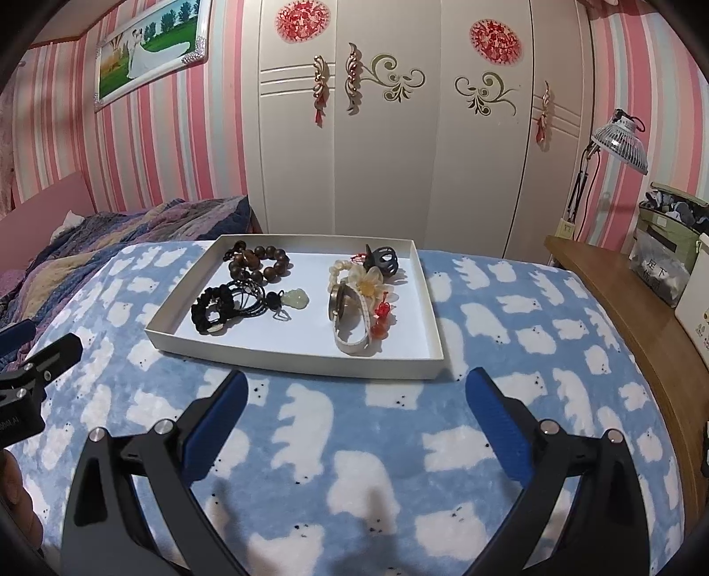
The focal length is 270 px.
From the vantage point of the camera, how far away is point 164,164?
1.543m

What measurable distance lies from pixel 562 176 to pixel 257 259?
1.301m

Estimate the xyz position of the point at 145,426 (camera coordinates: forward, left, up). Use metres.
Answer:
(0.187, 0.210, -0.136)

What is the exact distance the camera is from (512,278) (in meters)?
0.409

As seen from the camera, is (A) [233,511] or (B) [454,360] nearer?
(A) [233,511]

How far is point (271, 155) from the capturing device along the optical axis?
3.290ft

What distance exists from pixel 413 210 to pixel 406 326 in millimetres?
901

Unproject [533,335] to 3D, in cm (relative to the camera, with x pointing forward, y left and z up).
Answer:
(30.2, -23.6, -5.8)

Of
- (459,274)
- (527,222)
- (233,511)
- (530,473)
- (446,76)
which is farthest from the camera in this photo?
(527,222)

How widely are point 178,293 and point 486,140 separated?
1.142 metres

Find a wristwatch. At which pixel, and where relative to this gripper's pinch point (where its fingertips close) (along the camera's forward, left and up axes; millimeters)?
[346,310], offset (211, 12, 12)

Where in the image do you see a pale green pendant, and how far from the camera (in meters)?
(296, 297), 0.343 meters

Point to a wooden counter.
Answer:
[621, 310]

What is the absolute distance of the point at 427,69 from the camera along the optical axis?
75.6 cm

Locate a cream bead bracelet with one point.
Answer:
(337, 270)

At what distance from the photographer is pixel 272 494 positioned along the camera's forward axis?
0.534 feet

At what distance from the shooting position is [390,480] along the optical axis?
0.587 ft

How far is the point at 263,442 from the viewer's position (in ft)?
0.658

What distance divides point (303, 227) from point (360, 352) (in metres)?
1.002

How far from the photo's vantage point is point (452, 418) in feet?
0.735

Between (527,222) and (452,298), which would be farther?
(527,222)
